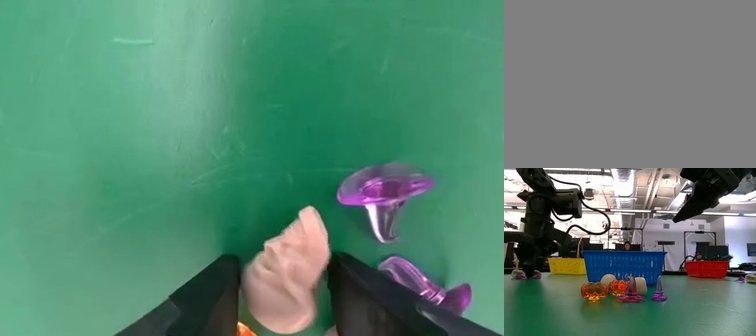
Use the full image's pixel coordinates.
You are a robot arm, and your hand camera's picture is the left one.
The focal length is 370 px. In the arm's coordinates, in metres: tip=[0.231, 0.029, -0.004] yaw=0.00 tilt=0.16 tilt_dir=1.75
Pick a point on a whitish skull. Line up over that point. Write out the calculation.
Whitish skull: pixel (282, 280)
Going straight down, the gripper lands at: (282, 269)
Offset right in the image ≈ -0.001 m
Offset up in the image ≈ 0.003 m
Image right, in the arm's axes = (cos(yaw), sin(yaw)) = (cos(0.00), sin(0.00)) = (1.000, 0.000)
Image up, in the arm's axes = (-sin(yaw), cos(yaw)) = (0.000, 1.000)
Move = offset right · image right + offset up · image up = -0.001 · (1.000, 0.000) + 0.003 · (0.000, 1.000) = (-0.001, 0.003) m
Target = tip + move = (0.231, 0.029) + (-0.001, 0.003) = (0.230, 0.032) m
Distance to move = √((-0.001)² + 0.003²) = 0.003 m
Lined up to begin with (within 0.02 m)? 0.003 < 0.02, so yes
